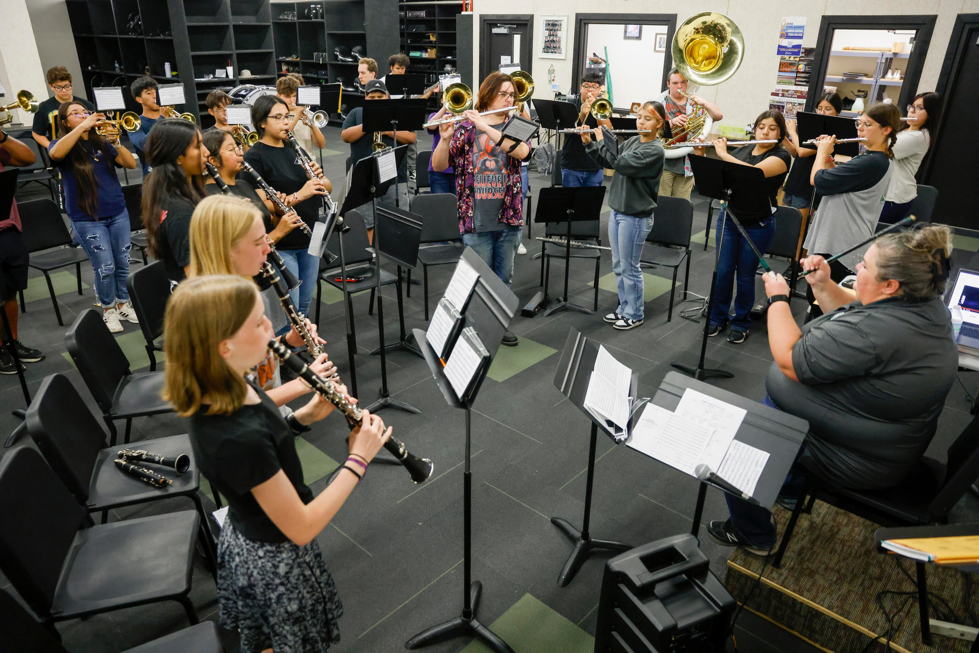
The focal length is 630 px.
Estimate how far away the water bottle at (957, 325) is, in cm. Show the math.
Edges: (953, 306), (956, 340)
Actual size: about 16.9 cm
Size in pixels = sqrt((956 - 953)^2 + (340 - 306)^2) = 34 px
Distance from the camera = focal length * actual size / size in pixels = 630 * 16.9 / 34 = 313.1 cm
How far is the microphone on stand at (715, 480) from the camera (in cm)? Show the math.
Edges: (694, 470), (757, 501)
Actual size: about 23.0 cm
Size in pixels = sqrt((757 - 694)^2 + (501 - 470)^2) = 70 px
Distance from the camera = focal length * actual size / size in pixels = 630 * 23.0 / 70 = 207.0 cm
